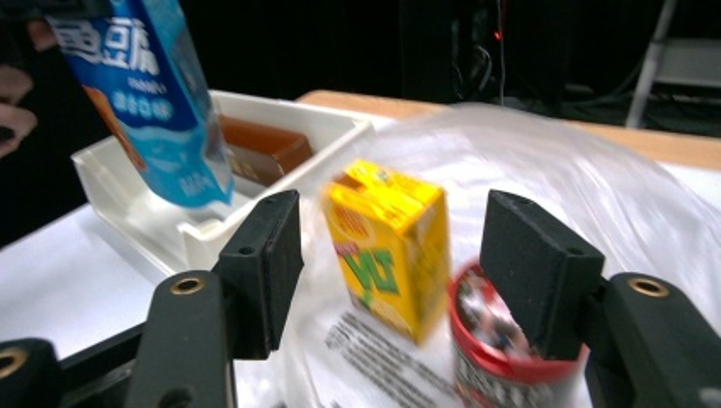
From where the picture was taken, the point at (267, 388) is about 225 mm away.
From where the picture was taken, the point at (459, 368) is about 191 mm away.
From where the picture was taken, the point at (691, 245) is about 168 mm away.
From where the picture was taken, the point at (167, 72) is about 300 mm away.
